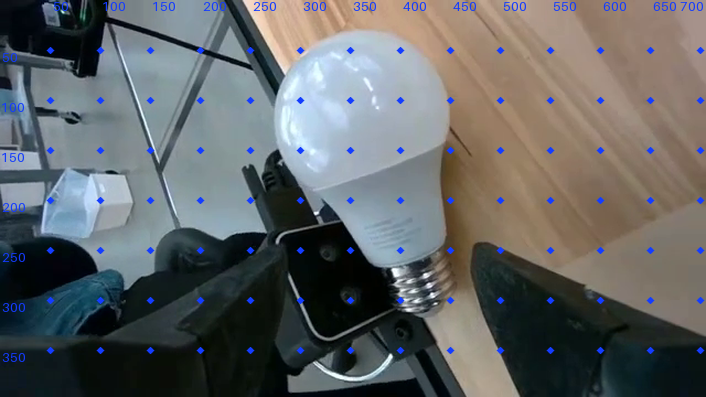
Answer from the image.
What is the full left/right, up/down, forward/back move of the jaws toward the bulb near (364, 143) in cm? Seen from the gripper's frame, the fingertips reach the bulb near (364, 143) by moving 0.7 cm left, 3.5 cm up and 0.1 cm back.
